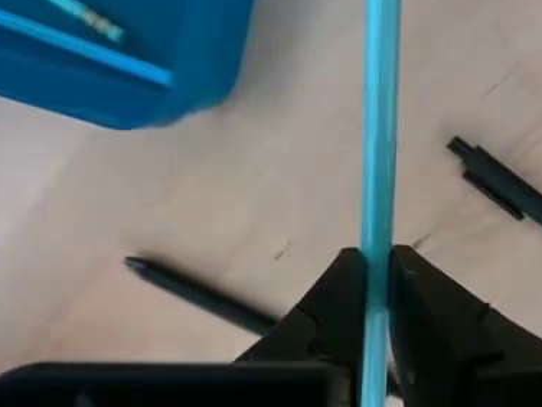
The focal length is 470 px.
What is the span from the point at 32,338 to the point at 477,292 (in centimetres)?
23.0

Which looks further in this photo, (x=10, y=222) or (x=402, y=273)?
(x=10, y=222)

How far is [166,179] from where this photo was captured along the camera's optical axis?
0.23 m

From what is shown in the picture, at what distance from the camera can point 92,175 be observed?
0.785 feet

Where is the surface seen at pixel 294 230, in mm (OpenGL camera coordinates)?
(11, -12, -213)

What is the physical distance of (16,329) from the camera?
0.879 ft

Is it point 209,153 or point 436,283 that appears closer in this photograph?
point 436,283

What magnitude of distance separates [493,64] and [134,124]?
0.455 feet

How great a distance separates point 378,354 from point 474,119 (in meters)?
0.12

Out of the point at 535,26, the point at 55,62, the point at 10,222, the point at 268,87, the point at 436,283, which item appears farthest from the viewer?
the point at 10,222

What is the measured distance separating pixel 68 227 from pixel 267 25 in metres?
0.14

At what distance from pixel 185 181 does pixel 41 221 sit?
84mm

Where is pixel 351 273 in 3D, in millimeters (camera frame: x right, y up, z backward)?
(15, -13, -86)

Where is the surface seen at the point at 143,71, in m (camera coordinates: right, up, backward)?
(-0.057, 0.060, -0.216)

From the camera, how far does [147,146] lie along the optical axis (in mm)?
228

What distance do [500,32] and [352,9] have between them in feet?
0.20

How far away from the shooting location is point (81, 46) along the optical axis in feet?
0.74

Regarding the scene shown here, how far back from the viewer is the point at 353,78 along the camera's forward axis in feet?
0.64

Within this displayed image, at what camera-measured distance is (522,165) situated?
0.592 feet

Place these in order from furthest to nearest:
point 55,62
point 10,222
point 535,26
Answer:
point 10,222
point 55,62
point 535,26

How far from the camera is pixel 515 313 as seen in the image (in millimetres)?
189

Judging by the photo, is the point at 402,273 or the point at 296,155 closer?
the point at 402,273

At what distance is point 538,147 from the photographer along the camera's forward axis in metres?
0.18
